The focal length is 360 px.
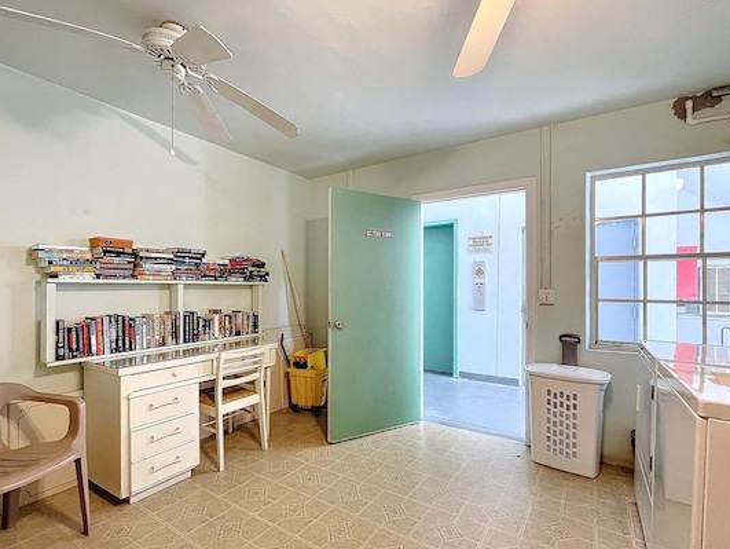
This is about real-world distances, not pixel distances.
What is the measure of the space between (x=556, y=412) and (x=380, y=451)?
4.16 ft

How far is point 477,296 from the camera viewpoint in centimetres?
469

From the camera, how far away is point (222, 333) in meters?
2.95

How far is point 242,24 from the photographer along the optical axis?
1.64 m

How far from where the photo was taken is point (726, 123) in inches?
86.5

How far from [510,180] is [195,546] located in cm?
308

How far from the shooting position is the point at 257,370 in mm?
2689

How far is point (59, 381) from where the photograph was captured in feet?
7.00

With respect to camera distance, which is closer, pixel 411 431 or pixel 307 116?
pixel 307 116

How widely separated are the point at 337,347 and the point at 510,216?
2868 mm

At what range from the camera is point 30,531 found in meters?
1.74

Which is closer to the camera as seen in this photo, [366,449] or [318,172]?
[366,449]

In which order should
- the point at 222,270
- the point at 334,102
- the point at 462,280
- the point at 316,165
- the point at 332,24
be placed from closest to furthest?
the point at 332,24 → the point at 334,102 → the point at 222,270 → the point at 316,165 → the point at 462,280

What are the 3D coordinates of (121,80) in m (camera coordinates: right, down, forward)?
(-1.42, -1.12, 2.10)

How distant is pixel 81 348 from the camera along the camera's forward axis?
2.10m

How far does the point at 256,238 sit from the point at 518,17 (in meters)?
2.70

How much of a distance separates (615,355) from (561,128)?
1684 millimetres

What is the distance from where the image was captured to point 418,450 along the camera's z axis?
2.67 m

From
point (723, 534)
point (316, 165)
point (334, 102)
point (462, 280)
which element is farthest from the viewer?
point (462, 280)

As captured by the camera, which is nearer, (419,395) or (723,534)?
(723,534)

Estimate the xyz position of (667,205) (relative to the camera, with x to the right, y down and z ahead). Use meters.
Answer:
(2.10, -0.47, 2.53)

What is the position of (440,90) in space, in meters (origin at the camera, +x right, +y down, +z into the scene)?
(0.46, -1.11, 2.21)

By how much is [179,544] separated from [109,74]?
8.23 ft
